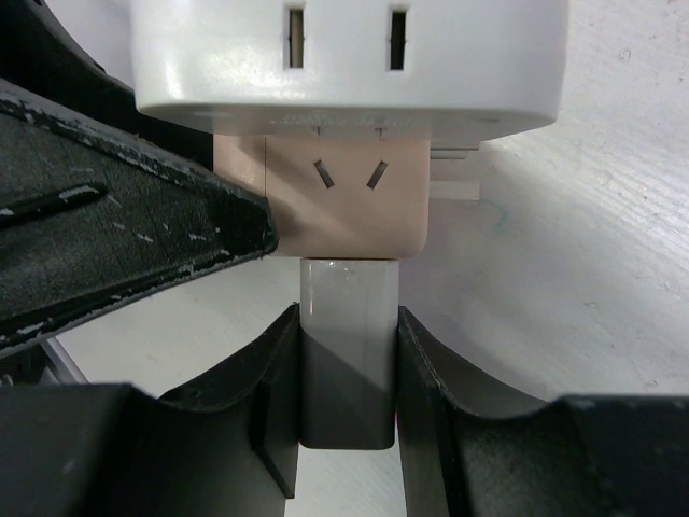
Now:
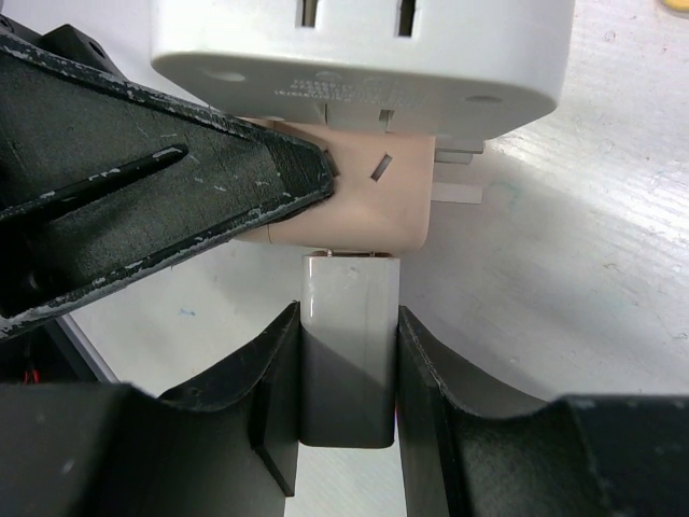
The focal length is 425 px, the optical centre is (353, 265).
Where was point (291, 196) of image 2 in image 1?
moved
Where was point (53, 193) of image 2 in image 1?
out of view
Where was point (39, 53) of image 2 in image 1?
out of view
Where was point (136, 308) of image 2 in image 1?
hidden
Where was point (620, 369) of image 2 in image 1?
hidden
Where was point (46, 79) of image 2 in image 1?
out of view
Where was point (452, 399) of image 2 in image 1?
on the gripper
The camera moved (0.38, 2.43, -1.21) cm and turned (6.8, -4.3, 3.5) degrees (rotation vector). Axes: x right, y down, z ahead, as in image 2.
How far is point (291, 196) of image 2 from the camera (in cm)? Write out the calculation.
In image 1: it moved, so can't triangulate
Estimated depth ≈ 10.4 cm
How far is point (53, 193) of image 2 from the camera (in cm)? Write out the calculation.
In image 1: out of view, so can't triangulate
Estimated depth ≈ 9.5 cm
